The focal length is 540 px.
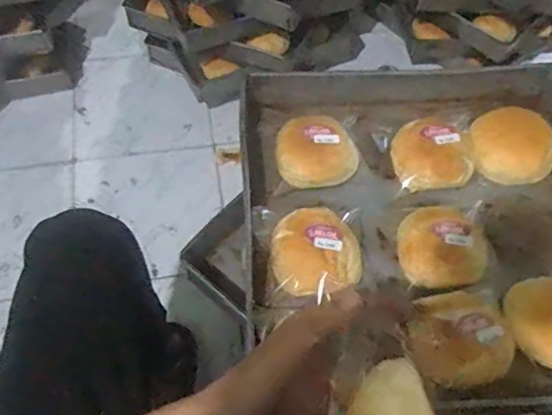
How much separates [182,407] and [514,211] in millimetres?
468

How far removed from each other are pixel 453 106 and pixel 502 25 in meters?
0.533

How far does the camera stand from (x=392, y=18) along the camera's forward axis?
4.262 feet

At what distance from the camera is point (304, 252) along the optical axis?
0.570 metres

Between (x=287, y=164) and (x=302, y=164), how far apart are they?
1.8 centimetres

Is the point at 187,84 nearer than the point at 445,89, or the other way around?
the point at 445,89

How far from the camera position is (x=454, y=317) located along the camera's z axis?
1.731 feet

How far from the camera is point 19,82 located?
1143mm

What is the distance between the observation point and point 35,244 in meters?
0.541

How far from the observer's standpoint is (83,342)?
53.4 cm

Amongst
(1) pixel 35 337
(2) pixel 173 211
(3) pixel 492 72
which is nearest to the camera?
(1) pixel 35 337

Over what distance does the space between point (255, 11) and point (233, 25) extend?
5.2 centimetres

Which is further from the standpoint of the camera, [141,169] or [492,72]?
[141,169]

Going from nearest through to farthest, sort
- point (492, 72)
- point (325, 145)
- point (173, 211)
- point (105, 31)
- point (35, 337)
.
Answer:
point (35, 337), point (325, 145), point (492, 72), point (173, 211), point (105, 31)

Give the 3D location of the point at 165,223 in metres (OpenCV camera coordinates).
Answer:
(-0.218, 0.032, 1.077)

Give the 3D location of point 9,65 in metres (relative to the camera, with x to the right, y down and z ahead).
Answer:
(-0.543, -0.290, 1.109)

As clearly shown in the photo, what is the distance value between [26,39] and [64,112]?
6.60 inches

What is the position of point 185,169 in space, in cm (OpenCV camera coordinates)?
(-18.8, -7.9, 113.0)

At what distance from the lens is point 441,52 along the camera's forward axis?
1203mm

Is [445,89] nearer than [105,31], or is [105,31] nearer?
[445,89]

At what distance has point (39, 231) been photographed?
0.546m

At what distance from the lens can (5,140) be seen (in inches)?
45.34

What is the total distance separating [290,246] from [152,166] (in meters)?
0.626
